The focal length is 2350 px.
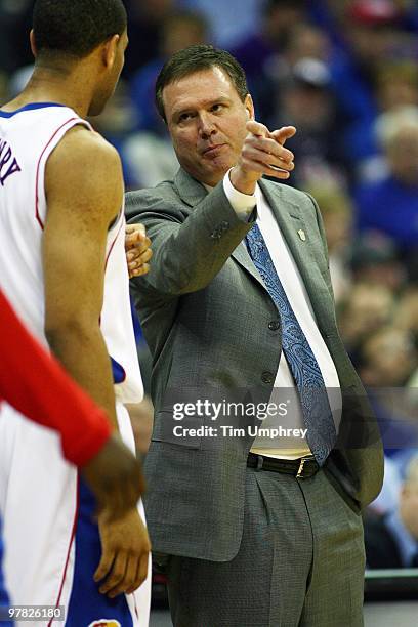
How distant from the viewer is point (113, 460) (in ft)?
12.1

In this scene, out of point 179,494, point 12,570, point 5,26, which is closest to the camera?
point 12,570

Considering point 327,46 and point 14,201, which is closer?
point 14,201

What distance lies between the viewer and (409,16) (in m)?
19.2

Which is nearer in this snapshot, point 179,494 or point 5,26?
point 179,494

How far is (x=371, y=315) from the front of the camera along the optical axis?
46.8 ft

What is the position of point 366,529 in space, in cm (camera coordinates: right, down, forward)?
(64, 88, 959)

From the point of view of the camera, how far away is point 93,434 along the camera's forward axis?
364cm

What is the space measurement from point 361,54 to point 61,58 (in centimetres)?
1352

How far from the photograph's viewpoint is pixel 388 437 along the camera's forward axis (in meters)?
10.0

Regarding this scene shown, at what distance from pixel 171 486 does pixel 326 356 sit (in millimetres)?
693

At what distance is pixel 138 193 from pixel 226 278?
21.3 inches

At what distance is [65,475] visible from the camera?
4.95 metres

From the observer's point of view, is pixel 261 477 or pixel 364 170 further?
pixel 364 170

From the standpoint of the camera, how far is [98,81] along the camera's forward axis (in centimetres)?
545

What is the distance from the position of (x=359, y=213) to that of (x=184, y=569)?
35.4 feet

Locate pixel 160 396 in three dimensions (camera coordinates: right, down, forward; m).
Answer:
(-0.13, 0.22, 6.27)

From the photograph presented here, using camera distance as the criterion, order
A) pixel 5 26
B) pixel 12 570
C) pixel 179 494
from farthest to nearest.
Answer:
pixel 5 26, pixel 179 494, pixel 12 570

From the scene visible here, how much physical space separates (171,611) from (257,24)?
1258cm

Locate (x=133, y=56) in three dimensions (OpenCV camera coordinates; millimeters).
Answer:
(-551, -1878, 17203)

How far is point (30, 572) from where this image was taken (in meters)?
4.90

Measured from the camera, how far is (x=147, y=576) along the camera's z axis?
5.11m

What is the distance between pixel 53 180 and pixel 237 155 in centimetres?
168
